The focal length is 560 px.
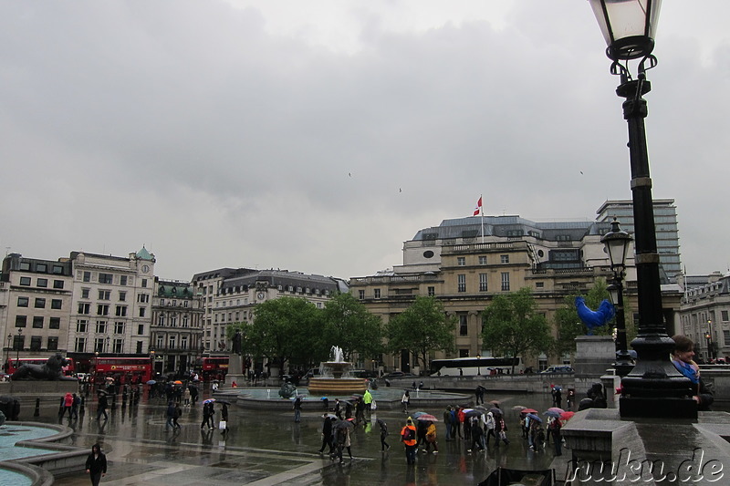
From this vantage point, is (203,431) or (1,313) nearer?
(203,431)

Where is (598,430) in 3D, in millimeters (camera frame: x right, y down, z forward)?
(2291, 1847, 5465)

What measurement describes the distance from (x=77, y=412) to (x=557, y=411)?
83.9ft

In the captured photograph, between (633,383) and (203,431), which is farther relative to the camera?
(203,431)

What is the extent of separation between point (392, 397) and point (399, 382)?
70.5ft

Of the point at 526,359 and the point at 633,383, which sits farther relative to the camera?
the point at 526,359

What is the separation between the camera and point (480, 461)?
17906 mm

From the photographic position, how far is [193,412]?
34.3 meters

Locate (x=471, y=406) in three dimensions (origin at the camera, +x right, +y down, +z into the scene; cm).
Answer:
(682, 1048, 3569)

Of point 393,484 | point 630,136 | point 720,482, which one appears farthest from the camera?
point 393,484

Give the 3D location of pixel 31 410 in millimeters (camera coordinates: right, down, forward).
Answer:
(-20053, 10095, 33438)

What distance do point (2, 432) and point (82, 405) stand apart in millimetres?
9630

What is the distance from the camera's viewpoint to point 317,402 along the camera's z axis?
110 ft

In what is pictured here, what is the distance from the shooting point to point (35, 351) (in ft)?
248

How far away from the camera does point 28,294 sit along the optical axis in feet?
253

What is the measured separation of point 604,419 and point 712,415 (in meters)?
1.51

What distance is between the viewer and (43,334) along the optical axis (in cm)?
7731

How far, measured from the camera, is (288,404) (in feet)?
111

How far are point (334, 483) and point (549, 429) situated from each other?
8.58 m

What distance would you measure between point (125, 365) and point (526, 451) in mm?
52522

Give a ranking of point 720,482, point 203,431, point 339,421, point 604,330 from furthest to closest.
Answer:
point 604,330
point 203,431
point 339,421
point 720,482

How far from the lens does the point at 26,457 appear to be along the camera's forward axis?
1623 centimetres

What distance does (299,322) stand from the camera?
73875 mm
